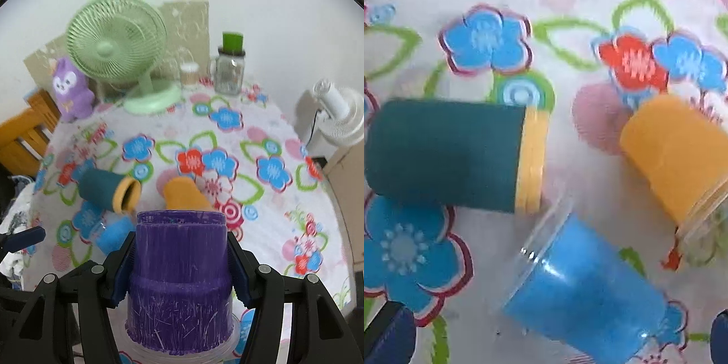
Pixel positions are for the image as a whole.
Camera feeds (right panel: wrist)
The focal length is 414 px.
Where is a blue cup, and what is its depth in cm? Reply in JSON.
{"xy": [590, 298], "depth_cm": 19.2}
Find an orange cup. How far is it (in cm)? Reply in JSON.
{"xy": [681, 157], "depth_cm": 23.2}
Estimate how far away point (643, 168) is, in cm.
25.6
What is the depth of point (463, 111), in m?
0.23
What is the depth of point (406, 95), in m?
0.29
